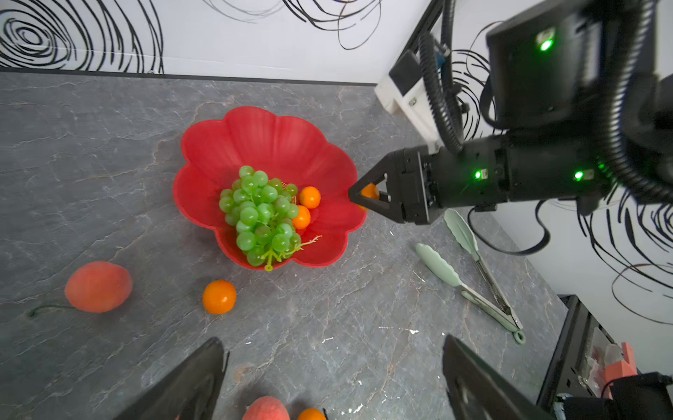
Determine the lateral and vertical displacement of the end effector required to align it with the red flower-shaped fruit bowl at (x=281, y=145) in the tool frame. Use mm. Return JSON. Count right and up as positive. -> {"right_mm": -83, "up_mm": 6}
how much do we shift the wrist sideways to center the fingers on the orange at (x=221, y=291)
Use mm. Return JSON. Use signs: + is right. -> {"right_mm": -114}
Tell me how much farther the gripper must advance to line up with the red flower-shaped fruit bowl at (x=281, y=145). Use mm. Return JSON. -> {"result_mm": 339}
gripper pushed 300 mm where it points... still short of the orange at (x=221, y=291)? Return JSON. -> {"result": false}
